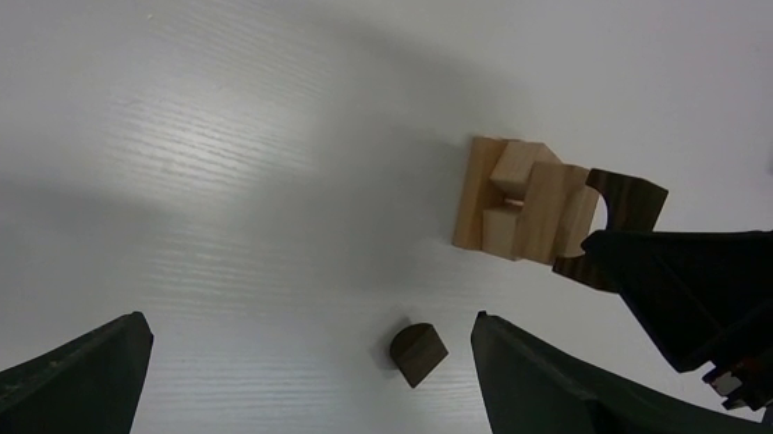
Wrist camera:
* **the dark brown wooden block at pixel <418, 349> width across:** 35 millimeters
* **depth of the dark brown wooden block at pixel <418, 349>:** 356 millimeters
